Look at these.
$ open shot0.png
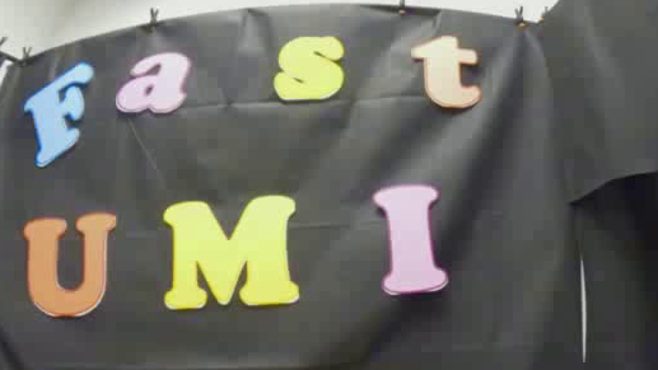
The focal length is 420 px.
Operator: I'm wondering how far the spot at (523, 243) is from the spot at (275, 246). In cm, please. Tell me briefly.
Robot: About 62.0 centimeters apart.
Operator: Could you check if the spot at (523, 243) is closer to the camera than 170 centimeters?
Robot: Yes
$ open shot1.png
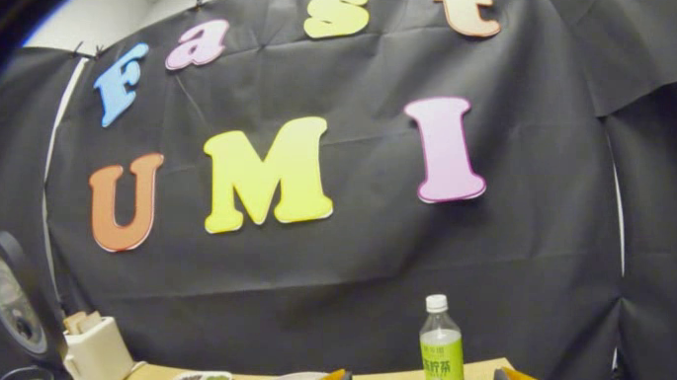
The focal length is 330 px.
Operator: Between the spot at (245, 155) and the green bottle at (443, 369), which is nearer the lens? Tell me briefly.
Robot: I'd say the green bottle at (443, 369).
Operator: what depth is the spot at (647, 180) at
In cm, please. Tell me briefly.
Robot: 45.8 centimeters from the camera.
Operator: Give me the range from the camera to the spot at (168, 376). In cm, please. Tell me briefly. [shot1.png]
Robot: Approximately 56.5 centimeters.
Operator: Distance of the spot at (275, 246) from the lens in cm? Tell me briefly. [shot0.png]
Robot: Roughly 99.0 centimeters.
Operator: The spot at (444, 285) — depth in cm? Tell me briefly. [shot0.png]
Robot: Estimated at 92.1 centimeters.
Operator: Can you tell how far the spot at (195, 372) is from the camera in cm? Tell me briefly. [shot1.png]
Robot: The camera is 56.8 centimeters from the spot at (195, 372).
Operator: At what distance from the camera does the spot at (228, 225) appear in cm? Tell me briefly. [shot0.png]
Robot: 100.9 centimeters, roughly.
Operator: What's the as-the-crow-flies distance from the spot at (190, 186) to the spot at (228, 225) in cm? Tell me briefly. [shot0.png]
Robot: 16.3 centimeters
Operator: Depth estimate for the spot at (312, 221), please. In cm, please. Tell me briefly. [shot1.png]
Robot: Its depth is about 74.9 centimeters.
